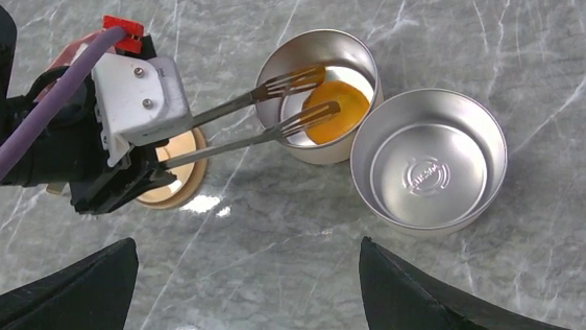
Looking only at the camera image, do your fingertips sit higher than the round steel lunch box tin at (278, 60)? No.
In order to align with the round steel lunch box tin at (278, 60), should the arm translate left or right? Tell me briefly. Pretty sure it's right.
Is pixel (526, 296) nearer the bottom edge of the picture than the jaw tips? Yes.
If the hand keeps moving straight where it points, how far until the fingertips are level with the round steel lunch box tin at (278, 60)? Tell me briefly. Approx. 0.278 m.
